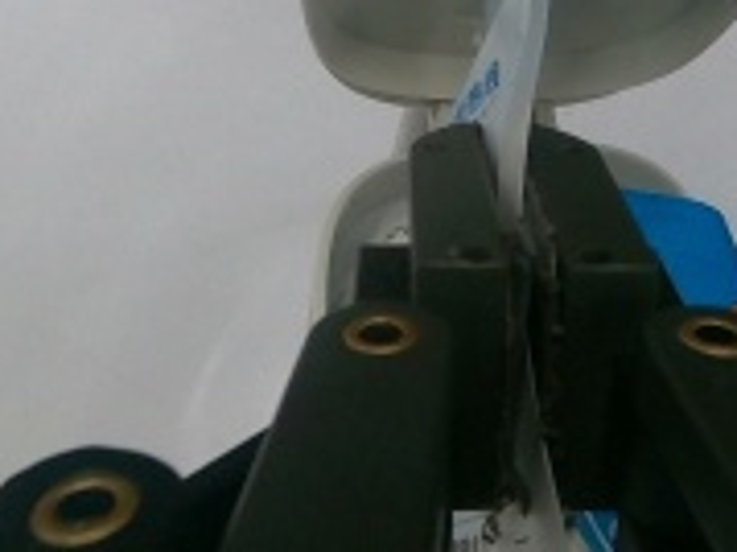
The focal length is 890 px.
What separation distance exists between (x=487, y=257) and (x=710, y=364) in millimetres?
24

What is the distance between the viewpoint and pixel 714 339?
77 mm

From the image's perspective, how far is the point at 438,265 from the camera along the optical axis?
0.088 metres

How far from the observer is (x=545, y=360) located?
3.50 inches

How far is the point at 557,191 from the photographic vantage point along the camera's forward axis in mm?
100

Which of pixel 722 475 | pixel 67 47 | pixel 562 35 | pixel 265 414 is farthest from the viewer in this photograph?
pixel 67 47

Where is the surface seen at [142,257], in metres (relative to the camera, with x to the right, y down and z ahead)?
(-0.064, -0.006, 0.259)

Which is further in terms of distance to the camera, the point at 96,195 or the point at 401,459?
the point at 96,195

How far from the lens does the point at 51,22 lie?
0.282 meters

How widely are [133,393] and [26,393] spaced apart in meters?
0.027

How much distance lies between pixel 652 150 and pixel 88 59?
0.592 ft

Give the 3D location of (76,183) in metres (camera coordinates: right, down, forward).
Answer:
(-0.084, -0.027, 0.265)

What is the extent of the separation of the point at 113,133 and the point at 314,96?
6.2 cm

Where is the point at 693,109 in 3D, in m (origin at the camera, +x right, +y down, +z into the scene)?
(0.109, -0.056, 0.288)

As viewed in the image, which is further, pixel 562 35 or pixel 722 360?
pixel 562 35

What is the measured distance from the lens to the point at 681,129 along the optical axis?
0.285 meters

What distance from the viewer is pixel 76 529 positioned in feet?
0.208

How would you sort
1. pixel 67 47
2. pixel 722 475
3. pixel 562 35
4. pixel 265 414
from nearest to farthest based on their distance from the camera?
pixel 722 475, pixel 562 35, pixel 265 414, pixel 67 47

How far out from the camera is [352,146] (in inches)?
10.79

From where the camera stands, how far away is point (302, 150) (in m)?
0.273

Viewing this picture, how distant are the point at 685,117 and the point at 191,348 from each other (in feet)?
0.569

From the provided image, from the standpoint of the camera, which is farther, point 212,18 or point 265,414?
point 212,18
